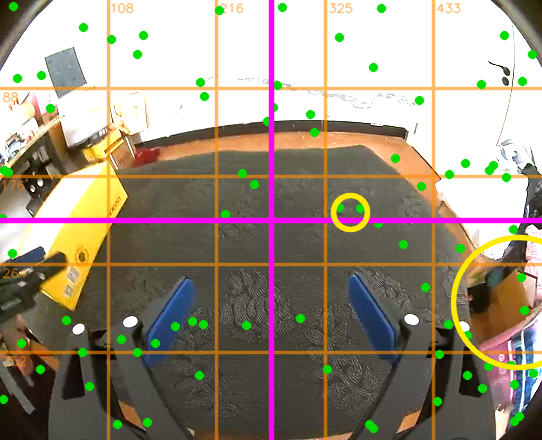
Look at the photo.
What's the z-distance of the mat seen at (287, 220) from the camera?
Around 34.1 cm.
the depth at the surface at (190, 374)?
Around 18.2 cm.
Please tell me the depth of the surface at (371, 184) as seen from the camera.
Around 39.5 cm.
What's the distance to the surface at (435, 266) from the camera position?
Around 25.2 cm.
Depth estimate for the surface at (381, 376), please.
Around 16.5 cm.
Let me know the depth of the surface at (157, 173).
Around 47.7 cm.
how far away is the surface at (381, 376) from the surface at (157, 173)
Around 61.3 cm.
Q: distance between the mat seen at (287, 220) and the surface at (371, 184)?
Around 20.5 cm.
